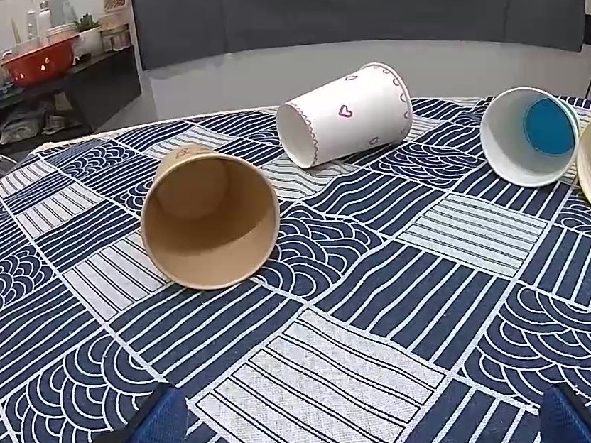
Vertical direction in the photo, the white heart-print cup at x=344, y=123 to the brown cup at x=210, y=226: down.
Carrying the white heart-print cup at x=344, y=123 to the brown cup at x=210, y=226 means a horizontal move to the left in the frame.
